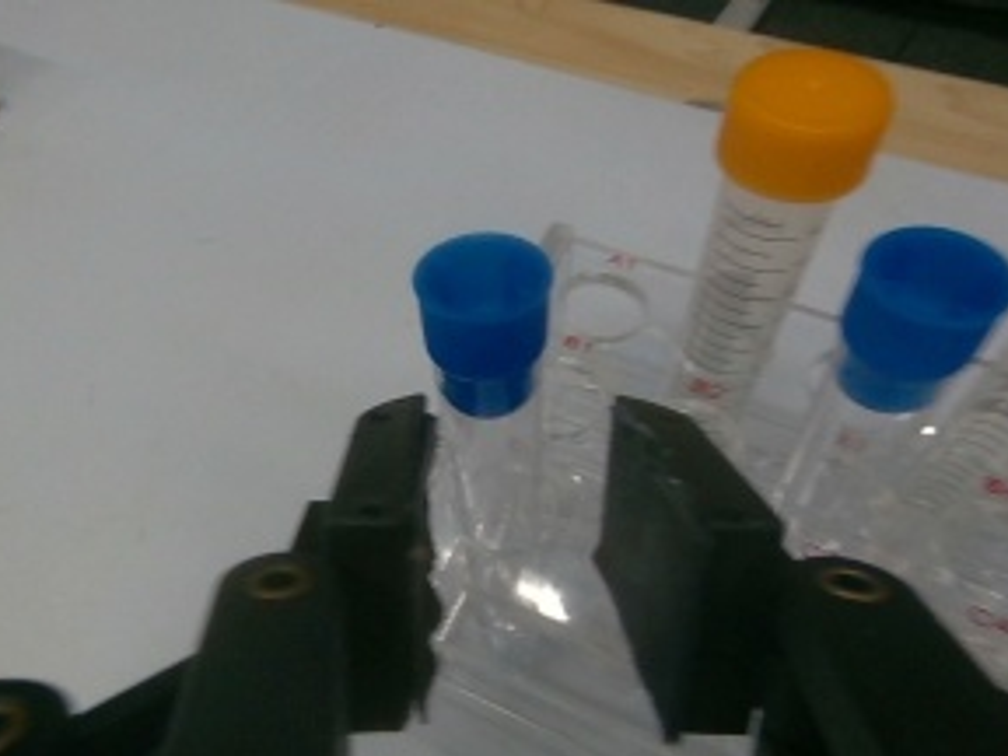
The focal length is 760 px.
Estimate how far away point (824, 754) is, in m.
0.064
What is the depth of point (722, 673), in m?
0.077
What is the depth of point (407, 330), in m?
0.239
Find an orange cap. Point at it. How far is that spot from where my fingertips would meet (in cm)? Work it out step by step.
Where the fingertips would meet: at (503, 463), depth ≈ 11.2 cm
Orange cap: at (806, 113), depth ≈ 9.8 cm
Ahead = object depth − fingertip depth = 9.8 − 11.2 = -1.4 cm
Right of the fingertips ≈ 3.8 cm
Down from the fingertips ≈ -4.6 cm
Straight-line distance = √(ahead² + right² + down²) = √((-1.4)² + 3.8² + (-4.6)²) = 6.1 cm
